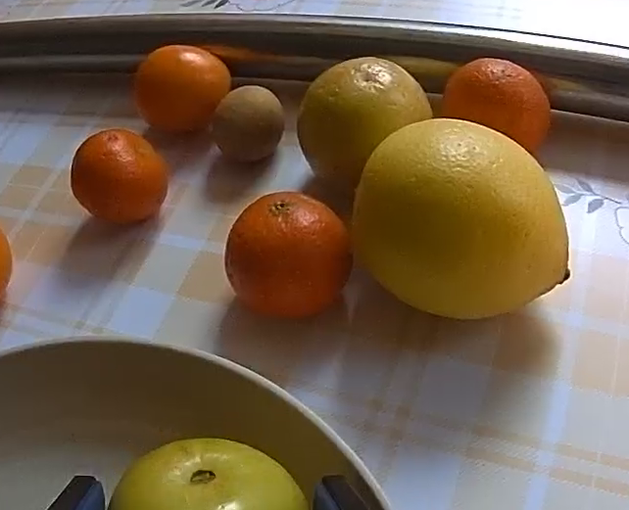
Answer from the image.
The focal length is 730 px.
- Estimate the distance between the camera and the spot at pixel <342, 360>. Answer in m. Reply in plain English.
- 0.215 m.
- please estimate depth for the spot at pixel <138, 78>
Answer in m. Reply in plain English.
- Roughly 0.280 m.
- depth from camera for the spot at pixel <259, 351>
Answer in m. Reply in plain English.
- Approximately 0.222 m.
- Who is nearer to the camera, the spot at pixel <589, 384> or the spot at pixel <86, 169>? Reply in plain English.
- I'd say the spot at pixel <589, 384>.
